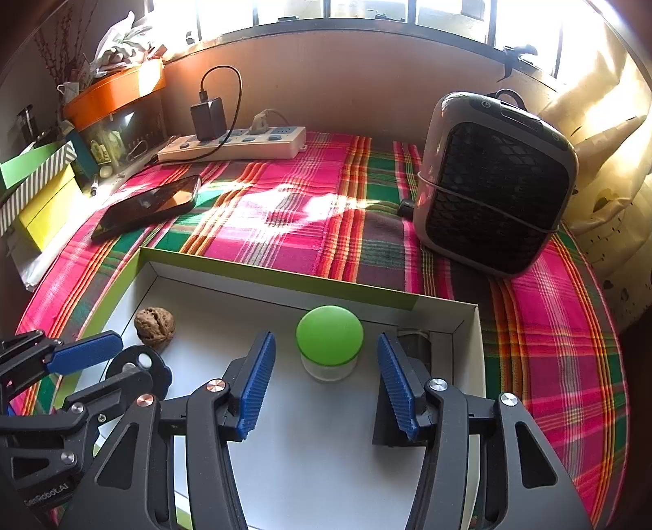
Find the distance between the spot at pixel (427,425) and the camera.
6.2cm
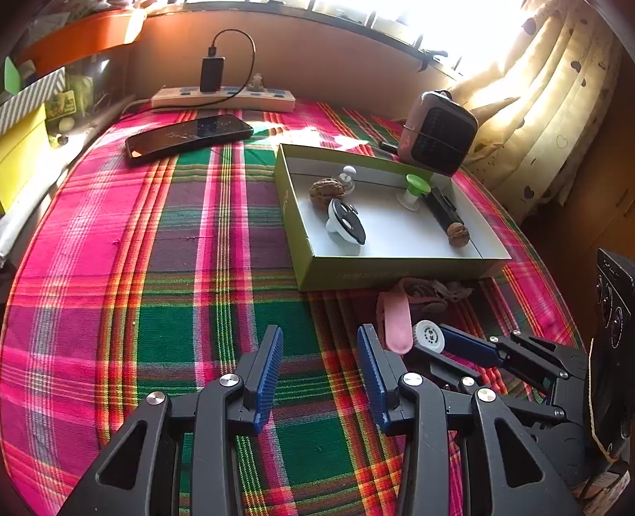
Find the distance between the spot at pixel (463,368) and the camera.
11.7cm
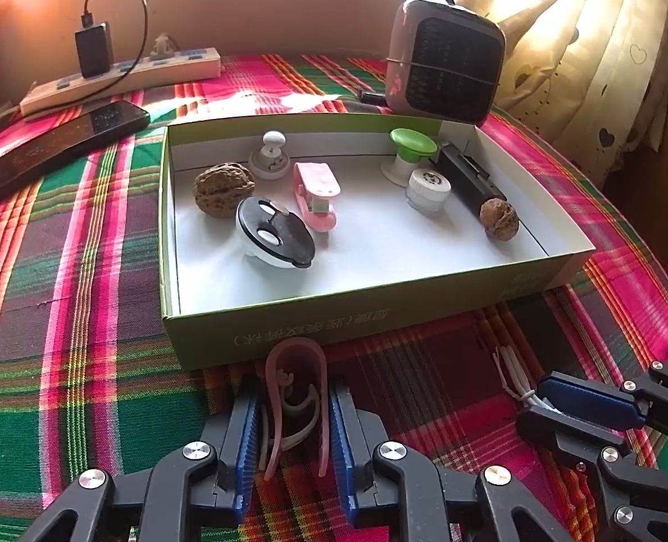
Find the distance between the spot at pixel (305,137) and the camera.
21.9cm
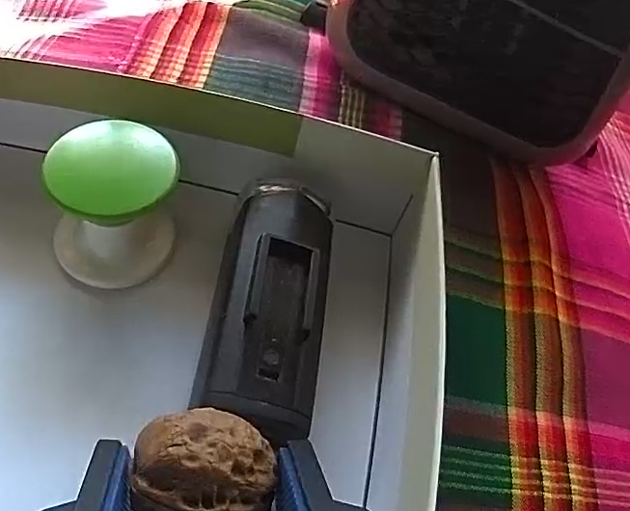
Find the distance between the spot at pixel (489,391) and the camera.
16.1cm
